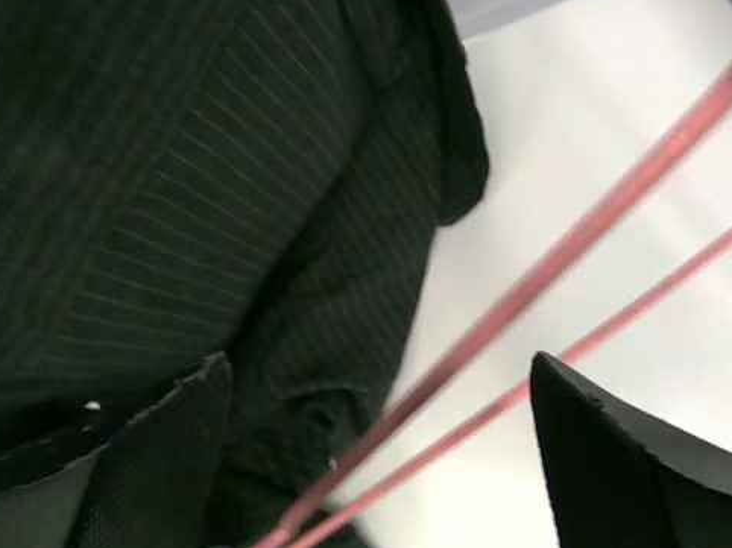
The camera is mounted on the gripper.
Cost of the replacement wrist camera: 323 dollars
**Question:** What's the depth of point 97,246 in this frame?
**Answer:** From the lens, point 97,246 is about 281 mm away.

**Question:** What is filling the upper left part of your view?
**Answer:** It is a piece of dark clothing with thin stripes, probably a shirt.

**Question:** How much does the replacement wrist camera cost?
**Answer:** The replacement wrist camera costs 323 dollars.

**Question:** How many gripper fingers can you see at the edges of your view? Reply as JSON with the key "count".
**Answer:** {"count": 2}

**Question:** What's the camera depth reading for point 263,91?
**Answer:** From the lens, point 263,91 is about 321 mm away.

**Question:** Is point 324,351 located more distant from the camera compared to the black shirt @ 166,141? (yes/no)
**Answer:** Yes

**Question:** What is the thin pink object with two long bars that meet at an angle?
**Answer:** A pink hanger

